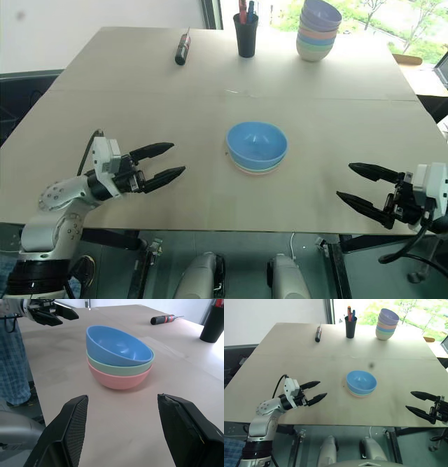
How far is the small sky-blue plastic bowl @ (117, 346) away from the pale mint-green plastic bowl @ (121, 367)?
10 cm
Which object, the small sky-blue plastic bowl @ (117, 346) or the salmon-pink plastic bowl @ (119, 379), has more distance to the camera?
the small sky-blue plastic bowl
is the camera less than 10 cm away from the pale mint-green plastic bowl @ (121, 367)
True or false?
false
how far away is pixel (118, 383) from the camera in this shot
25 cm
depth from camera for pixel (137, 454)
18 cm
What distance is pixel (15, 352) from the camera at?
84 cm
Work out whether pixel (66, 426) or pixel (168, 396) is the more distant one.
pixel (168, 396)
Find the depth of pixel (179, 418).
7 cm
